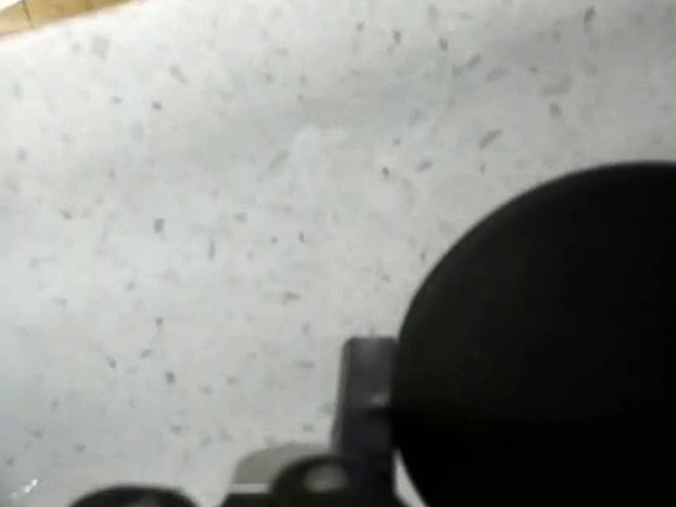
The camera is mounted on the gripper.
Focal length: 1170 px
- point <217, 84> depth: 8 inches
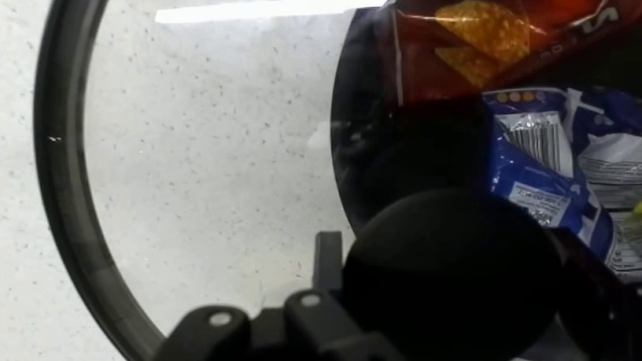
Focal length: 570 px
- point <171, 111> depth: 14 inches
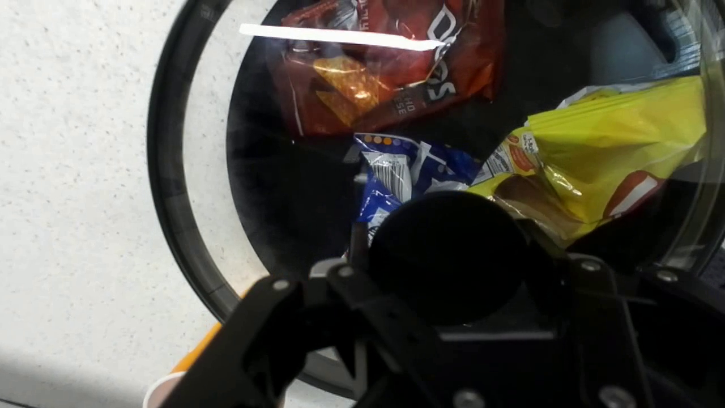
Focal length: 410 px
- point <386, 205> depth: 11 inches
